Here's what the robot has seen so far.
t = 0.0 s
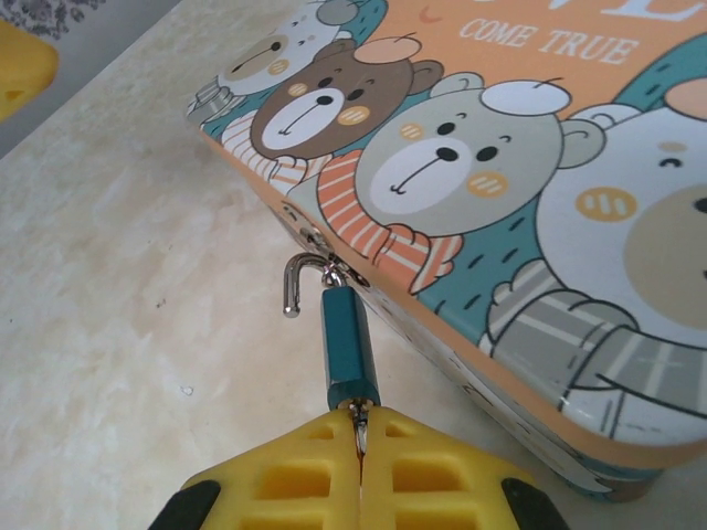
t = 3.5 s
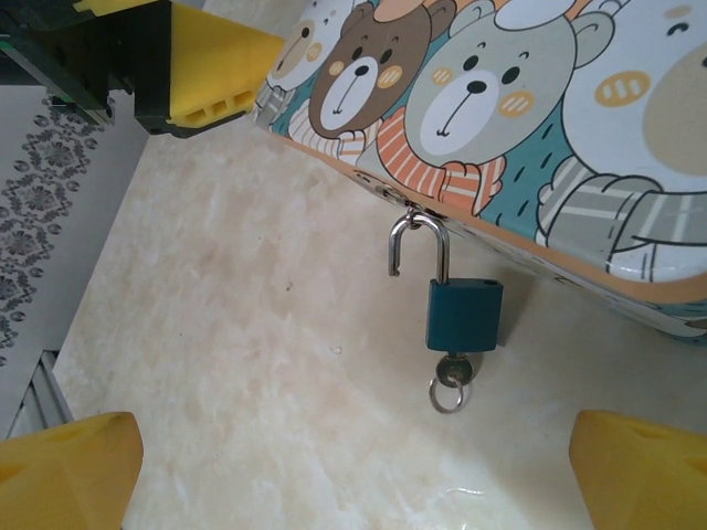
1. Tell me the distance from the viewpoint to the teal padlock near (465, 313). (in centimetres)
14.7 centimeters
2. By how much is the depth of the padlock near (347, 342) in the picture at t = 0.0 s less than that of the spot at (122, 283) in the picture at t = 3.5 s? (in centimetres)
34.9 centimeters
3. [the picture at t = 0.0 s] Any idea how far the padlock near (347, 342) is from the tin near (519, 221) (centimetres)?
4.2 centimeters
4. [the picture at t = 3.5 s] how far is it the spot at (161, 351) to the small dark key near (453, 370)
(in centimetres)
25.8 centimeters
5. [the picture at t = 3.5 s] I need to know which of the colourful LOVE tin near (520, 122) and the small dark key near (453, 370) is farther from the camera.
The small dark key
